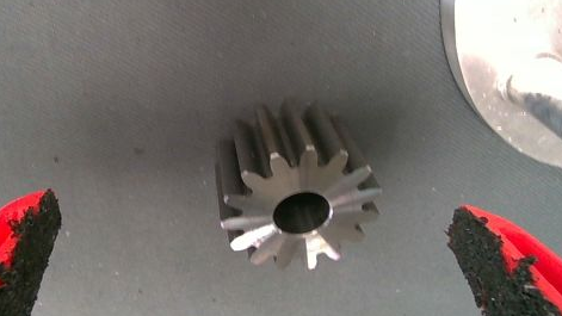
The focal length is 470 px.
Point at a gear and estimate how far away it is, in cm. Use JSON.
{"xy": [298, 189], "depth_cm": 11.5}
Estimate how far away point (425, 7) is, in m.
0.12
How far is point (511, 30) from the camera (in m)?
0.12
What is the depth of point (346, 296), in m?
0.18
